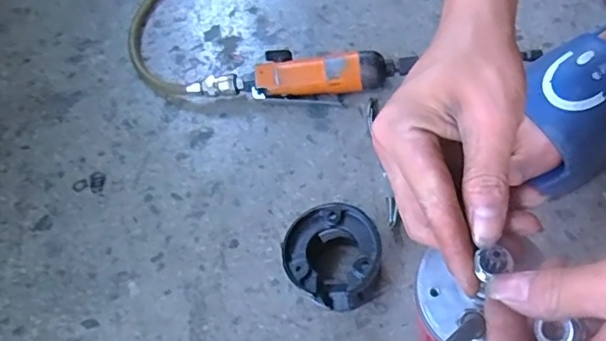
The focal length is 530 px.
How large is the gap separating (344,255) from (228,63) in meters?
0.27

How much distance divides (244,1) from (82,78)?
0.20m

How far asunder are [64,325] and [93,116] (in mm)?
223

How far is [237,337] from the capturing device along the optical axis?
1.536 feet

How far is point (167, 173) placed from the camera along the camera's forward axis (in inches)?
22.15

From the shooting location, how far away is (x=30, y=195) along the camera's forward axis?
1.910 feet

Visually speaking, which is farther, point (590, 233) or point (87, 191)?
point (87, 191)

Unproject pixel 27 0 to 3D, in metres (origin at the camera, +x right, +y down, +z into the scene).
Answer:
(-0.344, -0.219, 0.735)

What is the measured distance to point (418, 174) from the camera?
25.1cm

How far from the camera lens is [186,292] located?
0.50m

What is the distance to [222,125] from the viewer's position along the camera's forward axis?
1.890 feet

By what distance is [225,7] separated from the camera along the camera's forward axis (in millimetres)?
663

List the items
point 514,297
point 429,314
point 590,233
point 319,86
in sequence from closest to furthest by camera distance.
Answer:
point 514,297, point 429,314, point 590,233, point 319,86

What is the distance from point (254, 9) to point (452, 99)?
0.45m

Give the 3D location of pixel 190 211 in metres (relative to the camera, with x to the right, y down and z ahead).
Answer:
(-0.104, 0.038, 0.536)

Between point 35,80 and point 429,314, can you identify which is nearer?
point 429,314

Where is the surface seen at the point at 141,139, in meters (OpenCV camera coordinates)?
(-0.163, -0.034, 0.589)

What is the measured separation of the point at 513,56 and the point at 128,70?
0.49 m

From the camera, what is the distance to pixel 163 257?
0.52 metres

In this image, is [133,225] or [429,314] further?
[133,225]

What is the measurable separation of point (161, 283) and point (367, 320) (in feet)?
0.62

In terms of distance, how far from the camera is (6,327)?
1.702 ft

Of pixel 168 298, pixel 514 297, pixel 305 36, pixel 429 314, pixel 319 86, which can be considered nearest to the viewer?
pixel 514 297
